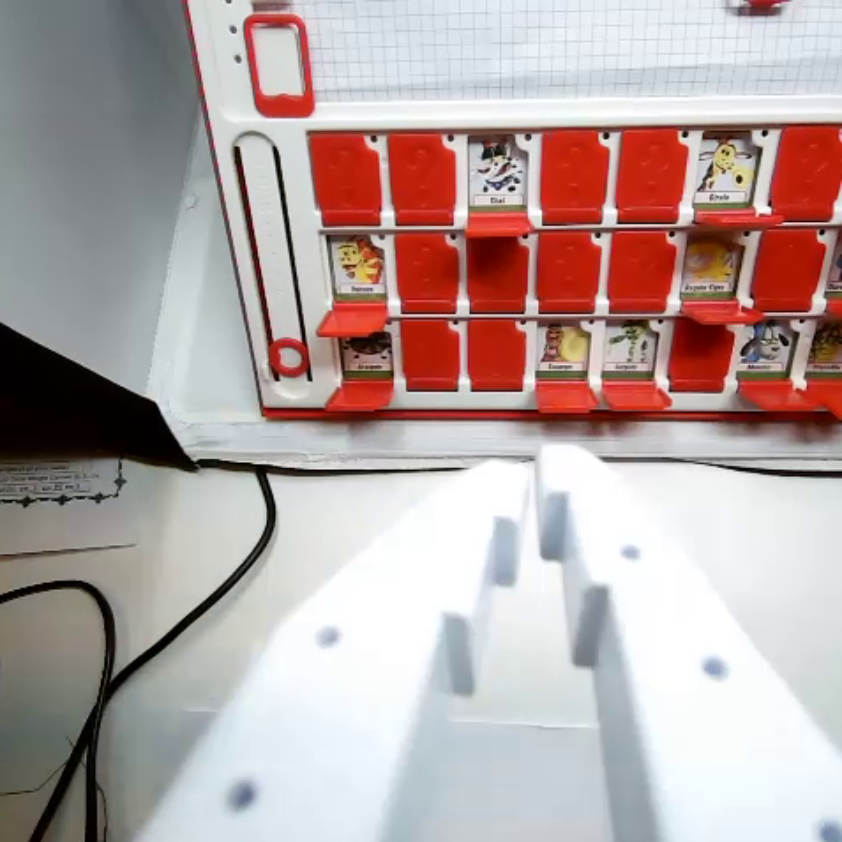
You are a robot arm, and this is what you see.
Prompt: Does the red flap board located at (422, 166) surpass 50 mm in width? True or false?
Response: False.

